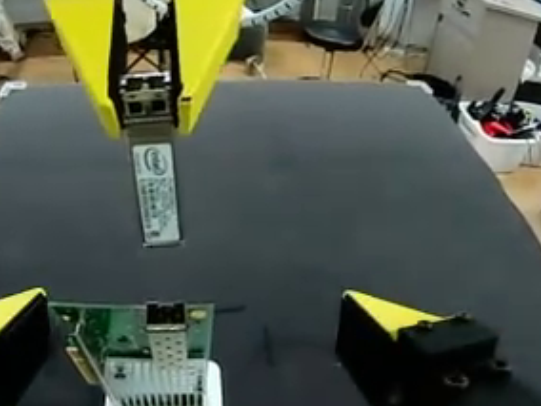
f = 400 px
Which is closer: point (193,273), point (349,334)?
Point (349,334)

If I'm looking through this camera, how far away is point (200,23)?
Approximately 11.9 cm

In terms of distance to the camera, which is greater: point (71,286) or point (528,107)?
Point (528,107)

